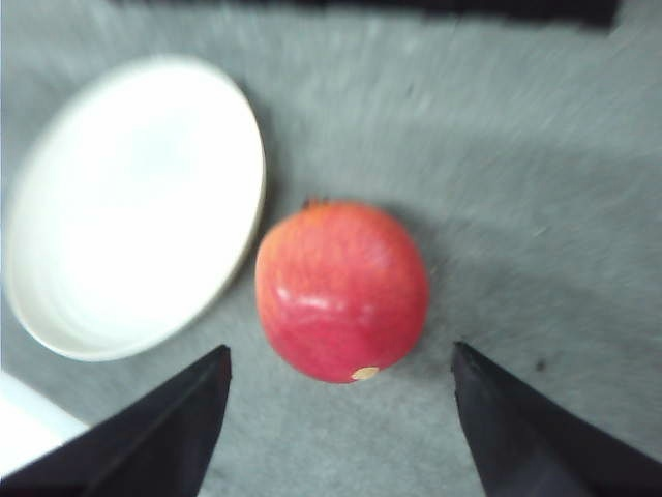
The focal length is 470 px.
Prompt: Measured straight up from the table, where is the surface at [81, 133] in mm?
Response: 16 mm

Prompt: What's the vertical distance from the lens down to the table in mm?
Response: 232 mm

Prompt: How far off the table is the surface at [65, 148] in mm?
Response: 16 mm

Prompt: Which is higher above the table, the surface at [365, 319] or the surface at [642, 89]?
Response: the surface at [365, 319]

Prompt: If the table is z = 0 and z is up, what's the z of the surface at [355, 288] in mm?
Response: 69 mm

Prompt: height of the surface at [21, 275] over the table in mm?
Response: 16 mm

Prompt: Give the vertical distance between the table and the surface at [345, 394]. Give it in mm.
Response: 0 mm

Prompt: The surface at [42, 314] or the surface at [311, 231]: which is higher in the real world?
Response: the surface at [311, 231]

